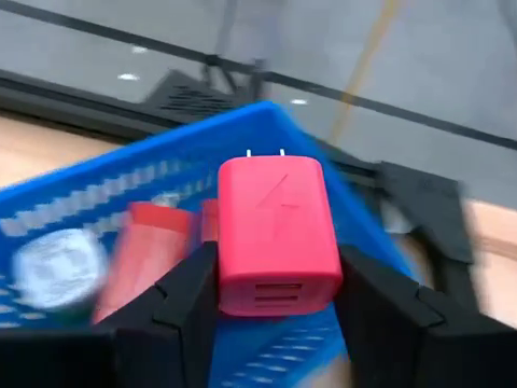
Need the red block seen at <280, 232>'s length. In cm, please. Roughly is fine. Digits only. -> 5
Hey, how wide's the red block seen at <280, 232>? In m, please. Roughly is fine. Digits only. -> 0.03
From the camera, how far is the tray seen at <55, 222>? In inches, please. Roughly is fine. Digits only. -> 5
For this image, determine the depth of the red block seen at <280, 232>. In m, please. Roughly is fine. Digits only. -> 0.09
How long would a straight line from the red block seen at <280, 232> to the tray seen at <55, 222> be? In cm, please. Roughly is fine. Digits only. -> 10
